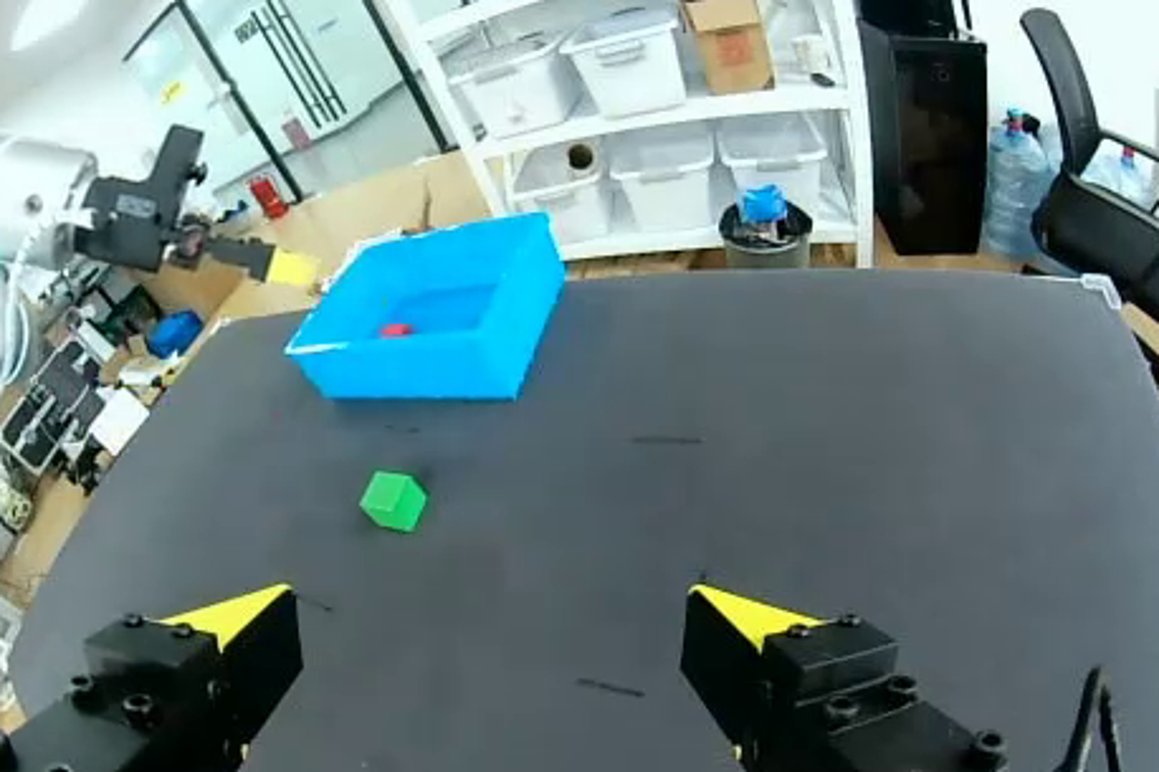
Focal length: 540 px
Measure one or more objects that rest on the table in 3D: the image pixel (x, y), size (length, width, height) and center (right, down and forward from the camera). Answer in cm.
green cube: [390, 499]; [3.5, 3.3, 2.7]; [-12.5, 8.3, 35.0] cm

